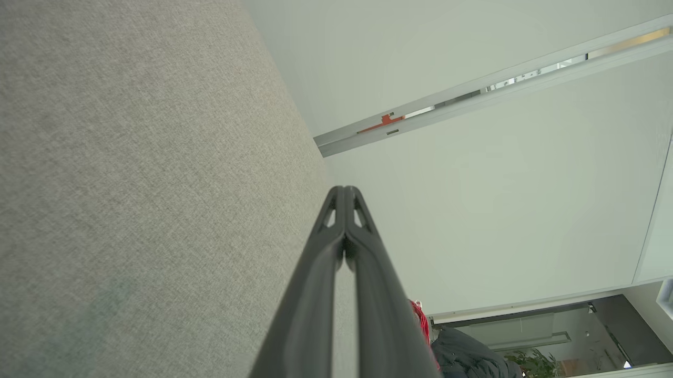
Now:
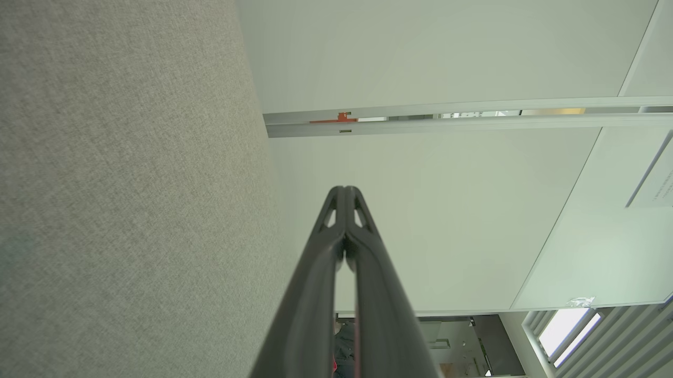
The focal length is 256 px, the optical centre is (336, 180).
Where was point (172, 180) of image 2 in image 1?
[254, 207]
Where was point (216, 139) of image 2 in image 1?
[280, 166]
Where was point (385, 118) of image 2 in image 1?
[431, 108]
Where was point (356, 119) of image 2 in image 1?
[403, 117]
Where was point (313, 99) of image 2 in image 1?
[354, 111]
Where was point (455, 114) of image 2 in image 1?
[509, 81]
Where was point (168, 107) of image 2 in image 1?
[238, 150]
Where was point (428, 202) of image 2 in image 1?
[500, 182]
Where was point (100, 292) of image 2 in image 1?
[220, 303]
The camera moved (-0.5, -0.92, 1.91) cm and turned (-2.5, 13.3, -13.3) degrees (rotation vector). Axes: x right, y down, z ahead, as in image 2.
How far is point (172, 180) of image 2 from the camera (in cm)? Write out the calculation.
In image 1: (254, 207)
Lens distortion: small
With the camera's turn undone = (254, 207) rotated by (2.5, -13.3, 13.3) degrees = (179, 169)
Shift in y = 169 - 180 = -11 px
Pixels from centre = 169 - 180 = -11 px
Depth = (focal length * move down - pixels from centre * move ahead) / shift = (256 * (-0.92) - (-11) * 1.91) / (-11) = (-235.52 - (-21.01)) / (-11) = -214.51 / (-11) = 19.5 cm
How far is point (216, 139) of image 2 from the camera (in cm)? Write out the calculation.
In image 1: (280, 166)
Lens distortion: small
With the camera's turn undone = (280, 166) rotated by (2.5, -13.3, 13.3) degrees = (220, 132)
Shift in y = 132 - 139 = -7 px, too small to triangulate
Depth: about 25.9 cm
